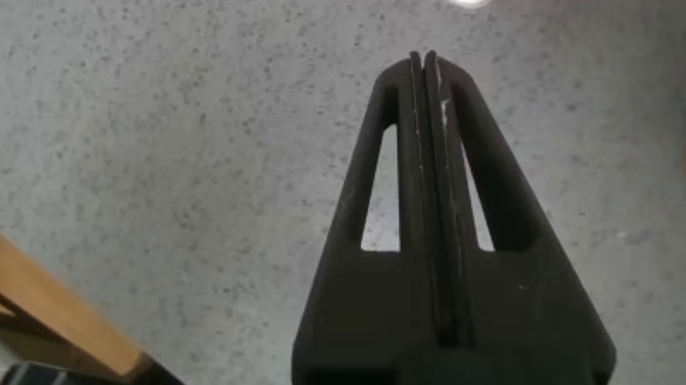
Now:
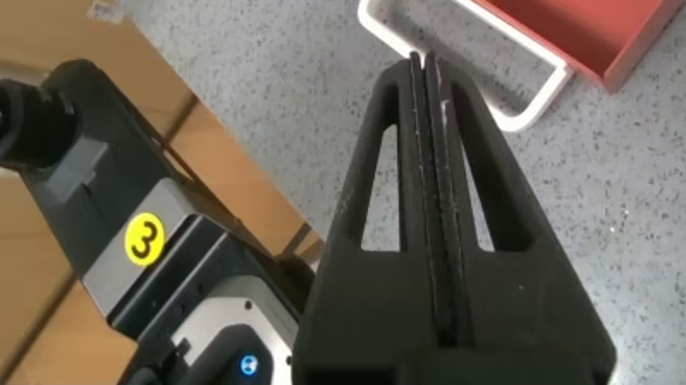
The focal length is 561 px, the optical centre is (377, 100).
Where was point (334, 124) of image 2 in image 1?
[165, 242]
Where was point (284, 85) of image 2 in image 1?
[98, 202]
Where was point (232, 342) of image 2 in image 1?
out of view
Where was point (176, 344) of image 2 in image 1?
out of view
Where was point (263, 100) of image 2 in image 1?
[76, 223]
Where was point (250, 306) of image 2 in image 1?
out of view
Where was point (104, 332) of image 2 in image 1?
out of view
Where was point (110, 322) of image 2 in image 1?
out of view
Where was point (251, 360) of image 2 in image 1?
out of view
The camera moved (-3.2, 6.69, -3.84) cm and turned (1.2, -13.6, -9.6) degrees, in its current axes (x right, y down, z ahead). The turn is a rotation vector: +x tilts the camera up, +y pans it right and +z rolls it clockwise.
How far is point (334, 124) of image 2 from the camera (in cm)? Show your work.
Same point in image 1: (165, 242)
Lens distortion: small
With the camera's turn undone = (165, 242) rotated by (-1.2, 13.6, 9.6) degrees = (286, 221)
Shift in y = 221 - 124 = 97 px
Pixels from centre = 221 - 100 = 121 px
Depth = (focal length · move down - pixels from centre · move ahead) / shift = (561 · 6.69 - 121 · (-3.84)) / 97 = (3753.09 - (-464.64)) / 97 = 4217.73 / 97 = 43.5 cm
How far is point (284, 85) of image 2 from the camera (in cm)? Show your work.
Same point in image 1: (98, 202)
Lens distortion: small
With the camera's turn undone = (98, 202) rotated by (-1.2, 13.6, 9.6) degrees = (235, 171)
Shift in y = 171 - 85 = 86 px
Pixels from centre = 171 - 100 = 71 px
Depth = (focal length · move down - pixels from centre · move ahead) / shift = (561 · 6.69 - 71 · (-3.84)) / 86 = (3753.09 - (-272.64)) / 86 = 4025.73 / 86 = 46.8 cm
